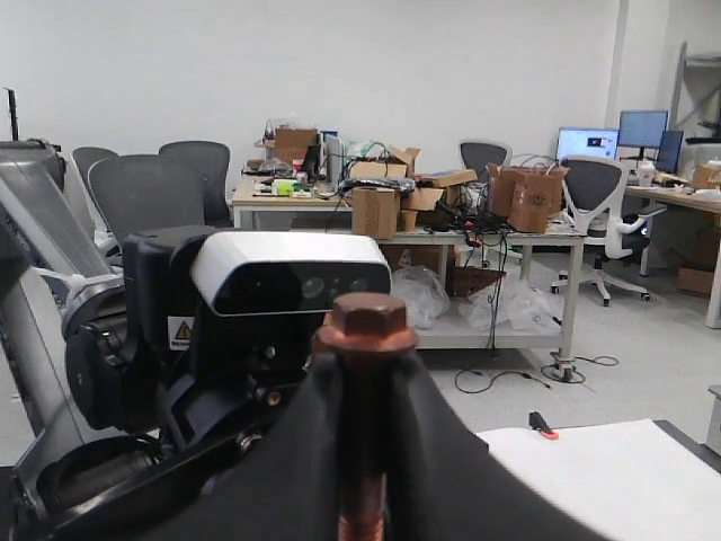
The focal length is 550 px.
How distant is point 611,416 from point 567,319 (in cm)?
43.4

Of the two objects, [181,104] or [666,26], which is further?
[666,26]

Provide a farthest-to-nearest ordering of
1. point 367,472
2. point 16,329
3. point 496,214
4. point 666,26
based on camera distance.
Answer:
point 666,26
point 496,214
point 16,329
point 367,472

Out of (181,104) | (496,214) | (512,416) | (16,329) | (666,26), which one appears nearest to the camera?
(16,329)

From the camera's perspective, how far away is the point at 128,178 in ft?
6.689

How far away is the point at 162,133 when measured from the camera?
133.39 inches

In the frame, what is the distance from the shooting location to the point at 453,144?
3.772 m

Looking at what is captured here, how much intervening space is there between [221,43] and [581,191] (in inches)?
90.19

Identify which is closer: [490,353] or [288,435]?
[288,435]

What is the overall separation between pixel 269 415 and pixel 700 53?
4778 mm

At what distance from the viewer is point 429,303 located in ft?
8.028

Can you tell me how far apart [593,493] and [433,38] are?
334.9 cm

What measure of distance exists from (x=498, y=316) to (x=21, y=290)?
218.2 cm

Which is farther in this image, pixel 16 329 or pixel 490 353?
pixel 490 353

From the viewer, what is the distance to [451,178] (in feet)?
7.826

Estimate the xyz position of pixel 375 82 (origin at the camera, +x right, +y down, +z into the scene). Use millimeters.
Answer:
(60, -1047, 3557)

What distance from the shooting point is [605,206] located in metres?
3.072

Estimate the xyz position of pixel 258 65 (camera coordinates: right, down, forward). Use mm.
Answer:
(-664, -1102, 3396)

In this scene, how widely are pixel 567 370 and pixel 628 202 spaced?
60.07 inches

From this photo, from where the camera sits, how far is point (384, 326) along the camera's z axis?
101mm

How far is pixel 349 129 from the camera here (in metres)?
3.600

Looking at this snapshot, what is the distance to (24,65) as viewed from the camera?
3.147 meters

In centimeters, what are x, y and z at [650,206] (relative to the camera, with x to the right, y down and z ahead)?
(167.6, -22.6, 326.8)
